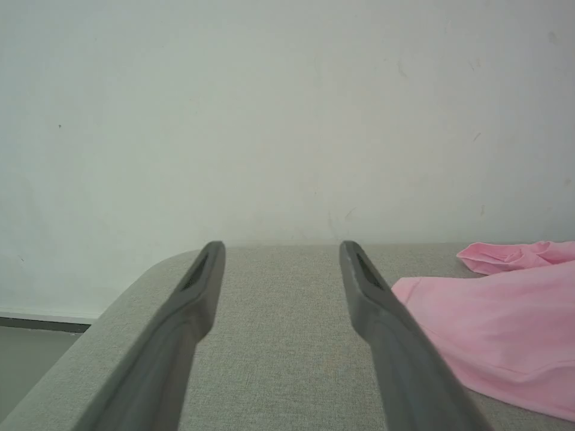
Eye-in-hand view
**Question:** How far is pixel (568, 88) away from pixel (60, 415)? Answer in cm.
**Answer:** around 71.7cm

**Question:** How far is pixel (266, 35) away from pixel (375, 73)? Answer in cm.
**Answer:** around 17.7cm

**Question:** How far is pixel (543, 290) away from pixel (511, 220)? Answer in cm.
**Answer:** around 32.3cm

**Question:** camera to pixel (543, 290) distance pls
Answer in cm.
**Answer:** around 24.0cm

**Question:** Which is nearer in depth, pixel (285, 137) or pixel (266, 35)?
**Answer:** pixel (266, 35)

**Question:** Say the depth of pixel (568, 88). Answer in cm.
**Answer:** around 39.8cm

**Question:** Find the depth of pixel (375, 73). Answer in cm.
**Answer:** around 44.0cm

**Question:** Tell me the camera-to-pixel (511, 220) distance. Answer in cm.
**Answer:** around 50.4cm

